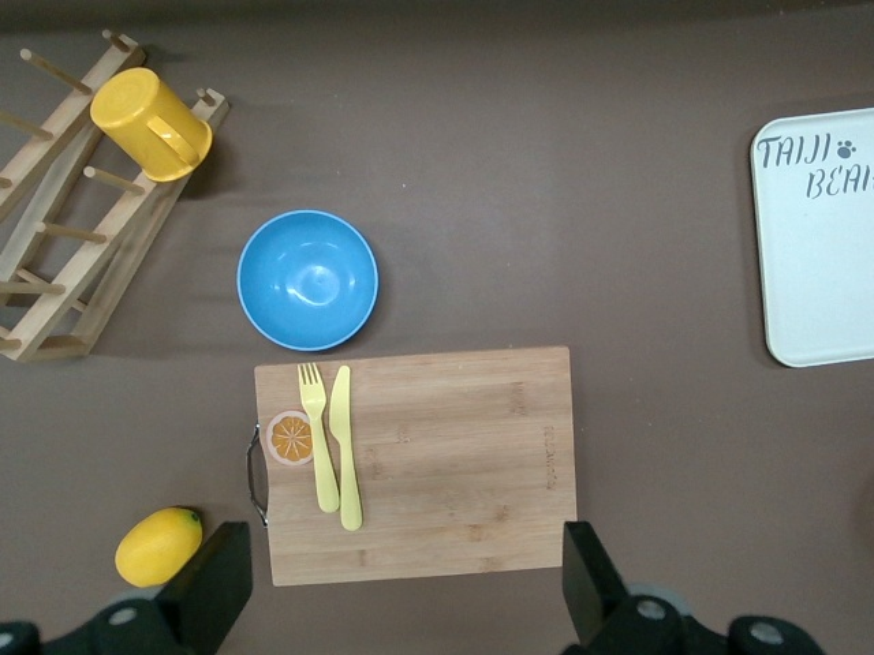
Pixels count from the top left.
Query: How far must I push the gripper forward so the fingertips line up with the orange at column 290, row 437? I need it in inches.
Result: 15.1 in.
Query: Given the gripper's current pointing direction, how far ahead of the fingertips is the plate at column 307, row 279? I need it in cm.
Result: 39.5 cm.
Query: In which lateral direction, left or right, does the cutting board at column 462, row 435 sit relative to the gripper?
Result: Right.
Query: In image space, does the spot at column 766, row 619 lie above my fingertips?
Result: No.
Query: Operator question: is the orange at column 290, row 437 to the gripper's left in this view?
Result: Yes.
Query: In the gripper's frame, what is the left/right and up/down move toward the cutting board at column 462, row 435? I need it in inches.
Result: Right by 1.2 in / down by 3.2 in.
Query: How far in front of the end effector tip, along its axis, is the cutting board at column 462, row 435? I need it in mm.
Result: 388 mm.
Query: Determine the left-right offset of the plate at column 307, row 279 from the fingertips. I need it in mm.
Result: Left by 129 mm.
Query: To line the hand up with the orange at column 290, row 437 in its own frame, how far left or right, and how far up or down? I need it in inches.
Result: Left by 5.8 in / down by 3.2 in.
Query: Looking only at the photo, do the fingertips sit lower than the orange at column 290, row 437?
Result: Yes.
